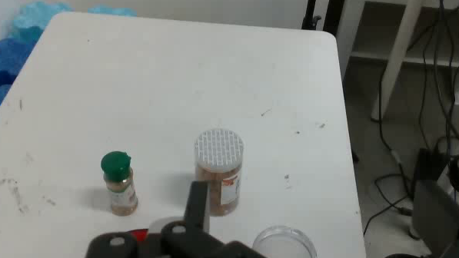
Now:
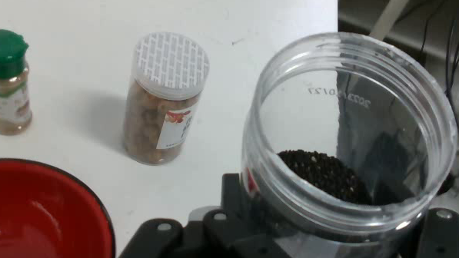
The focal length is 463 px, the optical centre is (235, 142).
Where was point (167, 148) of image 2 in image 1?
[228, 203]
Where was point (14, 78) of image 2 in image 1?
[126, 179]
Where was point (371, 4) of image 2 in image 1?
[386, 36]
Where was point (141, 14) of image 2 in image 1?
[193, 110]
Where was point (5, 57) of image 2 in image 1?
[119, 169]
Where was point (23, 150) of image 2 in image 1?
[137, 223]
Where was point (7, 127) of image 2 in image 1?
[124, 210]
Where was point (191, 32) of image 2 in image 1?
[230, 114]
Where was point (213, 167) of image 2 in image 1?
[263, 210]
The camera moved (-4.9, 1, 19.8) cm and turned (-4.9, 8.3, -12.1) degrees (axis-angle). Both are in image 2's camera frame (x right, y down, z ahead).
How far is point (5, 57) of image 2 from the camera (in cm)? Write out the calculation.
In image 1: (119, 169)
Lens distortion: small
Without the rotation = (119, 169) rotated by (4.9, -8.3, 12.1) degrees = (46, 96)
Disparity in x = 46 - 5 = 41 px
Pixels from centre = 46 - 235 = -189 px
Depth = (focal length · move right - pixels from centre · move ahead) / disparity = (463 · (-4.9) - (-189) · 19.8) / 41 = (-2268.7 - (-3742.2)) / 41 = 1473.5 / 41 = 35.9 cm
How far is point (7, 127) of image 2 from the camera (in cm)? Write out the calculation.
In image 1: (124, 210)
Lens distortion: small
Without the rotation = (124, 210) rotated by (4.9, -8.3, 12.1) degrees = (43, 140)
Disparity in x = 43 - 7 = 36 px
Pixels from centre = 43 - 235 = -192 px
Depth = (focal length · move right - pixels from centre · move ahead) / disparity = (463 · (-4.9) - (-192) · 19.8) / 36 = (-2268.7 - (-3801.6)) / 36 = 1532.9 / 36 = 42.6 cm
